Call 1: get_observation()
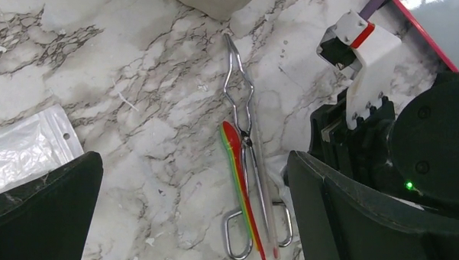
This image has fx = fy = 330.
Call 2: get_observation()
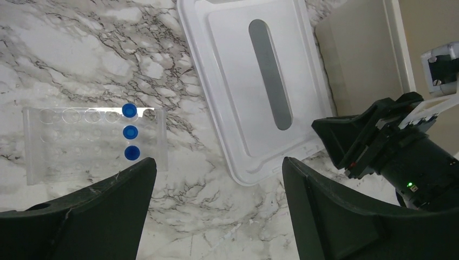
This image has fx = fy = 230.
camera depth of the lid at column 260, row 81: 37cm
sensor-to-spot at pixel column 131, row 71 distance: 29cm
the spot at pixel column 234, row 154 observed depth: 35cm
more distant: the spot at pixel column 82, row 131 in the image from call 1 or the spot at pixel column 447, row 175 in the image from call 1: the spot at pixel column 82, row 131 in the image from call 1
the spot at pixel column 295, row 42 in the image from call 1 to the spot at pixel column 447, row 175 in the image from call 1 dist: 28cm
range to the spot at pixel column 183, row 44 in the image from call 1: 35cm
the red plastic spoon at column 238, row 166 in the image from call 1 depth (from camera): 35cm
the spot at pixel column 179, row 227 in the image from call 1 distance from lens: 32cm
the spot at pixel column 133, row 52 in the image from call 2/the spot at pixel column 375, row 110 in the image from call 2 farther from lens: the spot at pixel column 133, row 52 in the image from call 2
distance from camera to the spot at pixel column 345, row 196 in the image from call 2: 8cm
